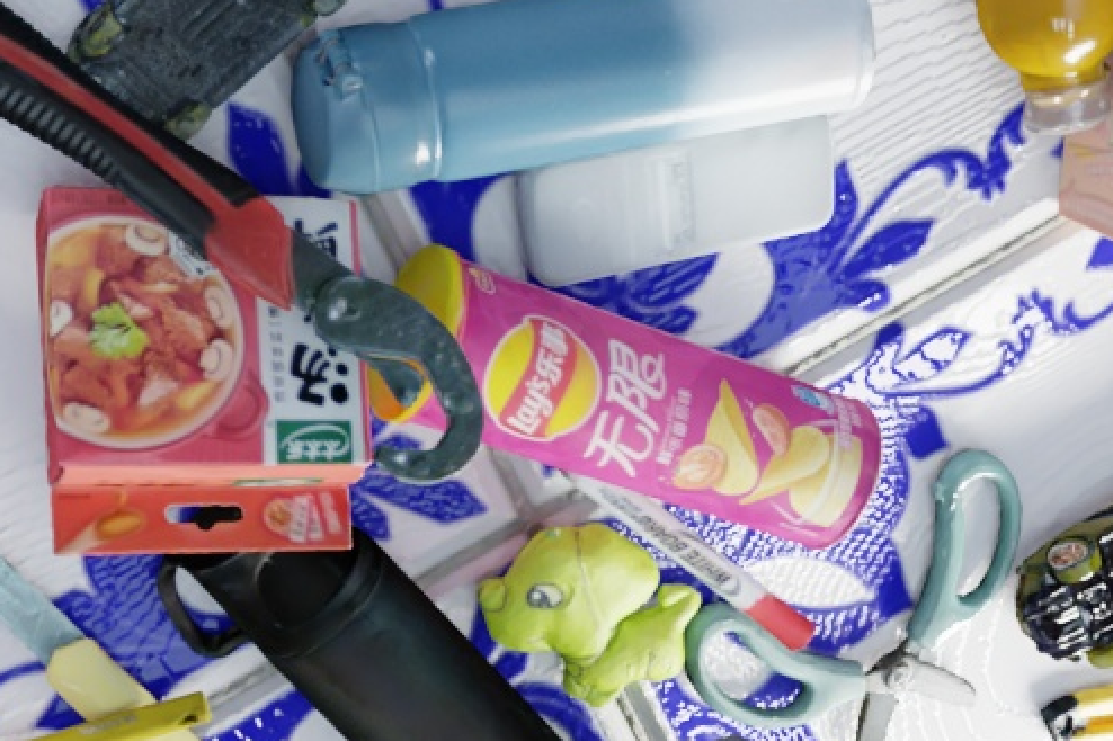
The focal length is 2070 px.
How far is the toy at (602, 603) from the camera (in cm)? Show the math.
Edge pixels: (515, 557), (681, 675)
Physical size across the line of sight ≈ 8.9 cm
Apparent size = sqrt((681 - 515)^2 + (675 - 557)^2) = 204 px
Depth = focal length * physical size / apparent size = 2070 * 8.9 / 204 = 90.3 cm
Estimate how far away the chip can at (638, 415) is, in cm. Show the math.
Edge pixels: (396, 285), (882, 468)
Physical size across the line of sight ≈ 21.3 cm
Apparent size = sqrt((882 - 396)^2 + (468 - 285)^2) = 519 px
Depth = focal length * physical size / apparent size = 2070 * 21.3 / 519 = 85.0 cm
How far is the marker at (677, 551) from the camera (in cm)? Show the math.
Edge pixels: (577, 475), (811, 640)
Physical size across the line of sight ≈ 12.6 cm
Apparent size = sqrt((811 - 577)^2 + (640 - 475)^2) = 286 px
Depth = focal length * physical size / apparent size = 2070 * 12.6 / 286 = 91.2 cm
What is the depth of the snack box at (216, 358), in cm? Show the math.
Edge pixels: (108, 188), (108, 553)
Physical size across the line of sight ≈ 13.3 cm
Apparent size = 553 - 188 = 365 px
Depth = focal length * physical size / apparent size = 2070 * 13.3 / 365 = 75.4 cm
